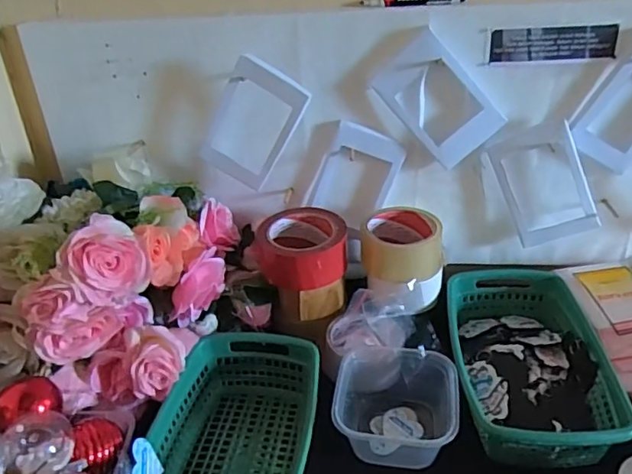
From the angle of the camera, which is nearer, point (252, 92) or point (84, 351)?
point (84, 351)

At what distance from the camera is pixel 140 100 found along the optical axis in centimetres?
65.9

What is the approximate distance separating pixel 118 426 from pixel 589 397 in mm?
478

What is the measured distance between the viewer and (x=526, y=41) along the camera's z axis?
0.600 meters

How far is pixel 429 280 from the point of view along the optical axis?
67.7cm

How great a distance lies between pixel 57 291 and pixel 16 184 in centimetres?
16.2

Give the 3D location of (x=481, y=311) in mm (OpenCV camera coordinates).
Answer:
(210, 95, 705)

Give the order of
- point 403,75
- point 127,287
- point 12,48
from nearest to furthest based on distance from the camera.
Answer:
point 127,287 < point 403,75 < point 12,48

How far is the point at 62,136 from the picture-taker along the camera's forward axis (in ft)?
2.376

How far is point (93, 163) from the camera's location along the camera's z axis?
670 millimetres

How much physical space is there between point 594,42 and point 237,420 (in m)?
0.559

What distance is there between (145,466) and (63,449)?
7.2cm

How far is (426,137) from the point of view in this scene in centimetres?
64.8

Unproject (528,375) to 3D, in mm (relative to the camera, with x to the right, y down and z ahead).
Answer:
(232, 151, 605)

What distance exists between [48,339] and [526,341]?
0.512 m

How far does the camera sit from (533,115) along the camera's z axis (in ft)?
2.100

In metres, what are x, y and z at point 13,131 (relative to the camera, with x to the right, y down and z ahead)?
(-0.394, -0.138, 0.722)

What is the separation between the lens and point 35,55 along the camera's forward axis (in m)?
0.681

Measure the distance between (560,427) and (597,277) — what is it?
8.29 inches

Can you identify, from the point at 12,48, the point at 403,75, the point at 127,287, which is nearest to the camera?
the point at 127,287

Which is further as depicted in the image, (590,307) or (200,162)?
(200,162)

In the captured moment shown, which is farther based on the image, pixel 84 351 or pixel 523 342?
pixel 523 342

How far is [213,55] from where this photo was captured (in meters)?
0.645
